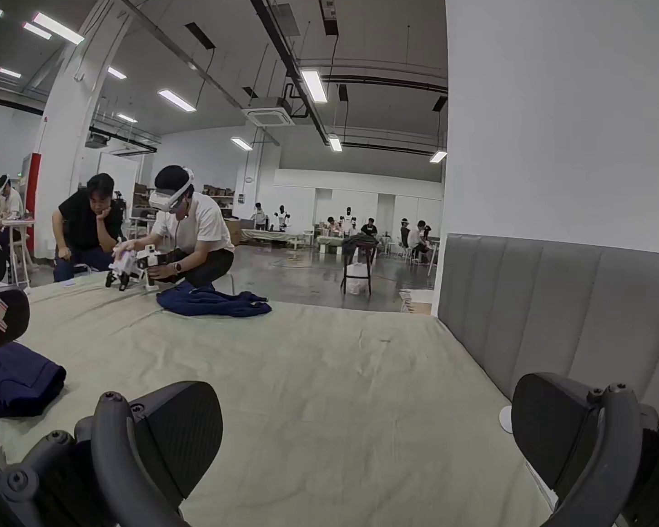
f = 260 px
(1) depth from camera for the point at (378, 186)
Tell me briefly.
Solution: It's about 7.65m away.
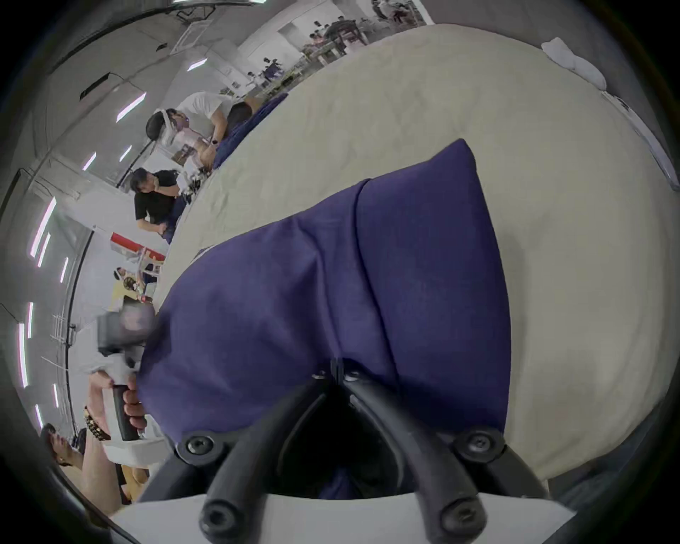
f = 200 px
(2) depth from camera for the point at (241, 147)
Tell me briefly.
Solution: It's about 0.59m away.
